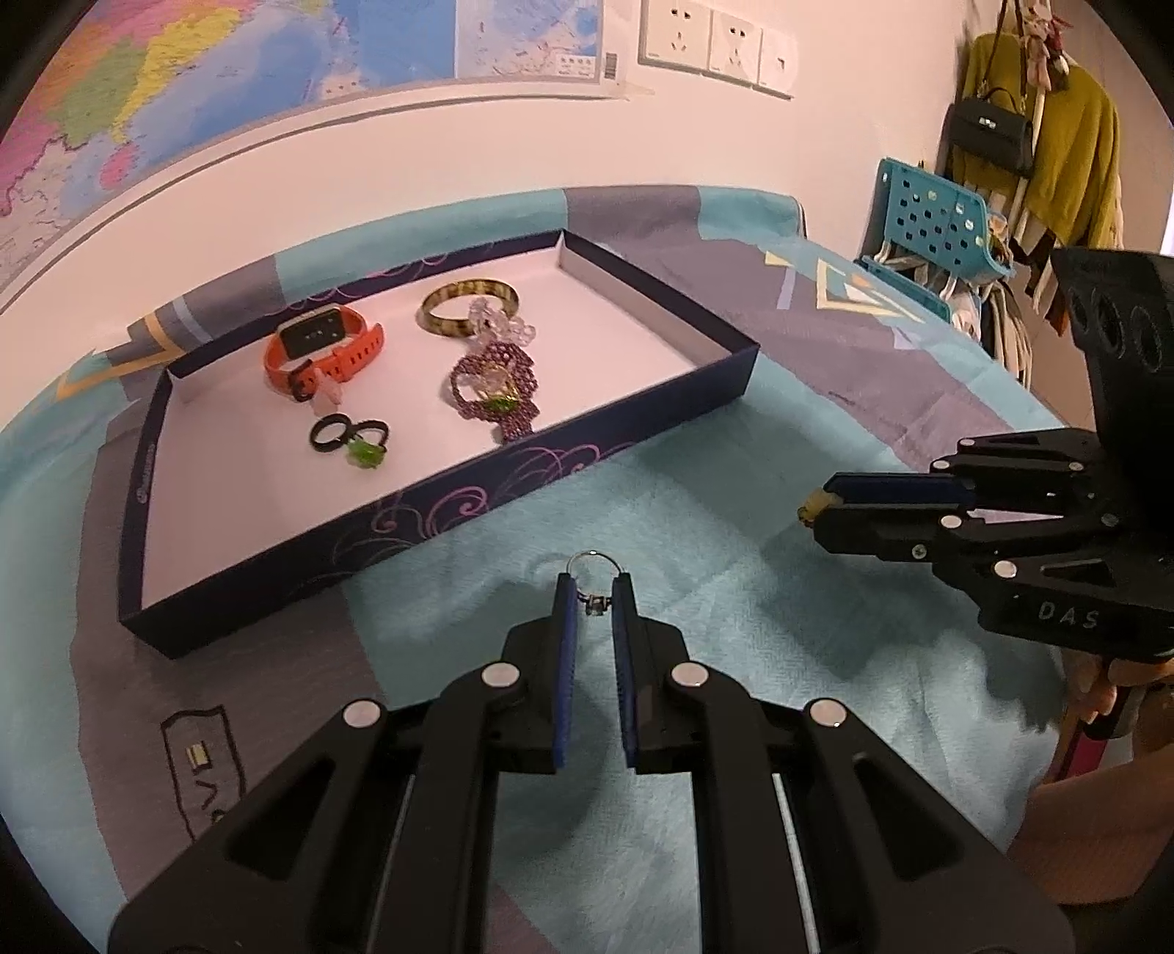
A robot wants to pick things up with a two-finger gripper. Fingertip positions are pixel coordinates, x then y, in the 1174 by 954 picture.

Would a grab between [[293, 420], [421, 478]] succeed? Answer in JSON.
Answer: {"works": true}

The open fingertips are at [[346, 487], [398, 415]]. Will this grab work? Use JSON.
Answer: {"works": true}

